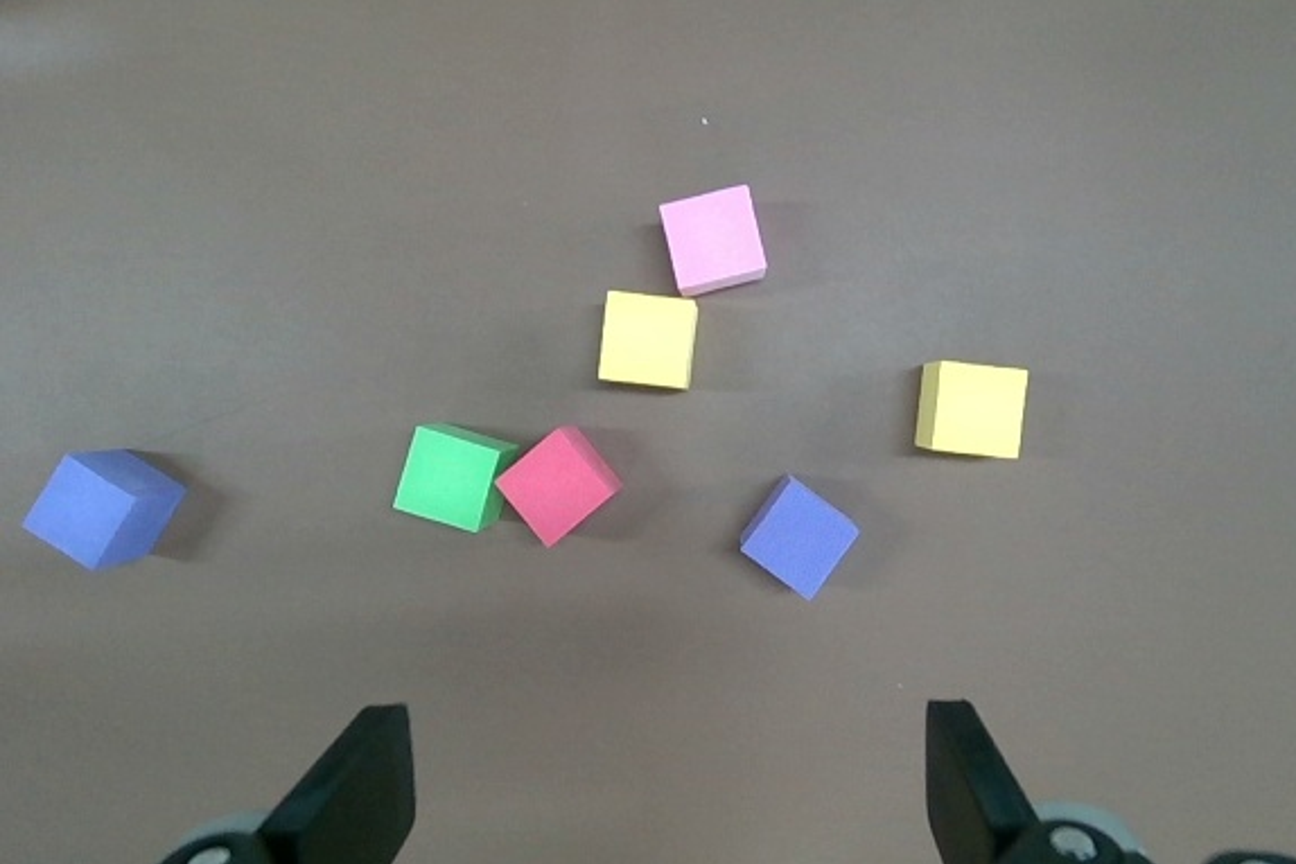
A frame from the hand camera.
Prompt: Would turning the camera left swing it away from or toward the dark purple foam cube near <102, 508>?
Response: toward

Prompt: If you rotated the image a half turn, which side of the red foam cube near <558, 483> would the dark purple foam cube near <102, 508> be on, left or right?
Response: right

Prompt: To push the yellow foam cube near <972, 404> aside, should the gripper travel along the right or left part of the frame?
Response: right

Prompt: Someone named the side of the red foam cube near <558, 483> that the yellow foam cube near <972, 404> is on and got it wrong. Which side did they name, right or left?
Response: left

